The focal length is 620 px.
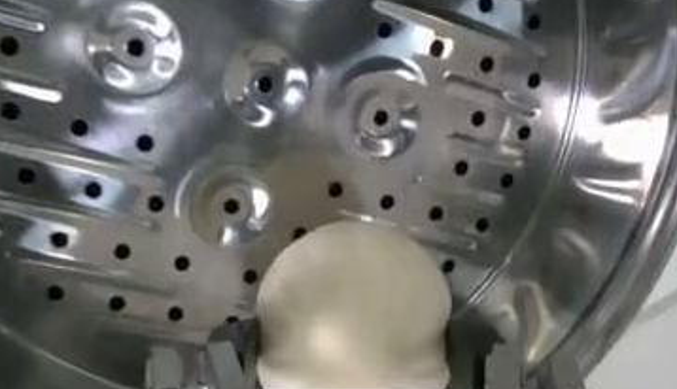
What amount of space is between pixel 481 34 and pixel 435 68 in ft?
0.078

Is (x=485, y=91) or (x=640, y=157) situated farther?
(x=485, y=91)

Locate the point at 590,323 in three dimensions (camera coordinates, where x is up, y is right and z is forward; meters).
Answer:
(-0.047, 0.091, 0.226)

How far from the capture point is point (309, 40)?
9.64 inches

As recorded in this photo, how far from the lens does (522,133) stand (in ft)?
0.906

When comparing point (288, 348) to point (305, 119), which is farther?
point (305, 119)

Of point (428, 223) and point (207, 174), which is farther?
point (428, 223)

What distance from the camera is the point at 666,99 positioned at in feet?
0.730

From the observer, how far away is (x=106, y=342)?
0.258 meters

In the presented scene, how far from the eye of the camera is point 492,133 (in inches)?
10.76

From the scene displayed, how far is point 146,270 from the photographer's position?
0.255 meters

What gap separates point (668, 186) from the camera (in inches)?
8.65

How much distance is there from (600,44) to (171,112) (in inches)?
6.94

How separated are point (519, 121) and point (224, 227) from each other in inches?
5.36

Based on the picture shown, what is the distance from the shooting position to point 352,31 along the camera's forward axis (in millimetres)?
248

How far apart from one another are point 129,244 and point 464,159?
147mm

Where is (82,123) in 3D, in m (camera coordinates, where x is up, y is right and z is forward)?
(0.027, -0.098, 0.233)

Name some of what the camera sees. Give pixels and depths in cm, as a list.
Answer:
- bun [350, 310]: 23.2 cm
- tray [184, 46]: 23.4 cm
